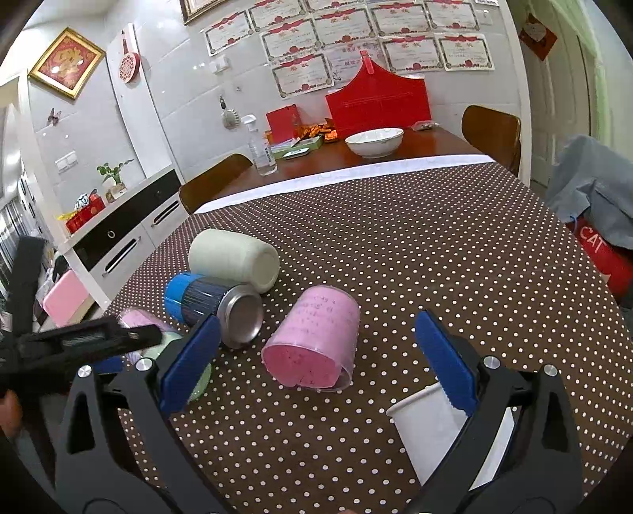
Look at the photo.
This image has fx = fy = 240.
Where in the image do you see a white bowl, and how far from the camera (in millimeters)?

(374, 142), 566 millimeters

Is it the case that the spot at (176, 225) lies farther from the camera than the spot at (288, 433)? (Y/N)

Y

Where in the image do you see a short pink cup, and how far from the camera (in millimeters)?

(313, 340), 148 millimeters

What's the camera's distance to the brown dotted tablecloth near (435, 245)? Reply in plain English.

Around 270 millimeters.

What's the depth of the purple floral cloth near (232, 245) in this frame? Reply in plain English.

I'd need a view that shows the purple floral cloth, and this one doesn't.

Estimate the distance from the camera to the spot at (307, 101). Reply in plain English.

Close to 1045 millimeters.

